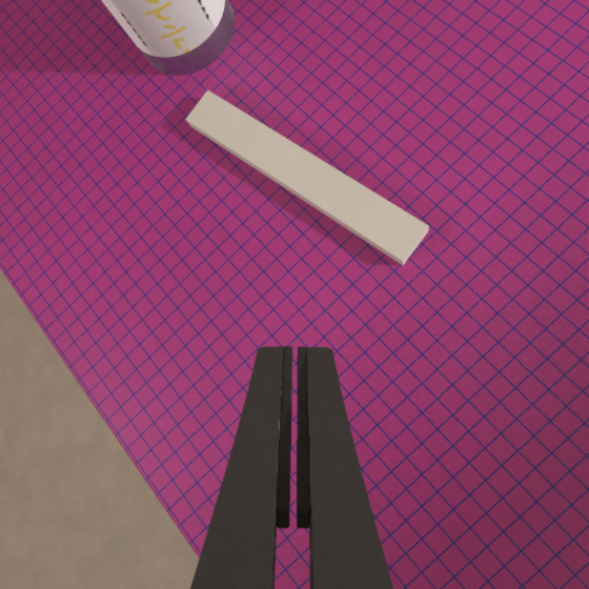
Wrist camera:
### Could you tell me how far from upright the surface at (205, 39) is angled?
1°

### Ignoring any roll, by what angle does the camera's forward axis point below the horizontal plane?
73°

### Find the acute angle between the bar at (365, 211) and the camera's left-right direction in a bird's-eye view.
38°

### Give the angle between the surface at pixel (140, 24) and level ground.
90°

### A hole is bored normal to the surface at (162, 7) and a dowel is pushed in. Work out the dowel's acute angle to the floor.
0°

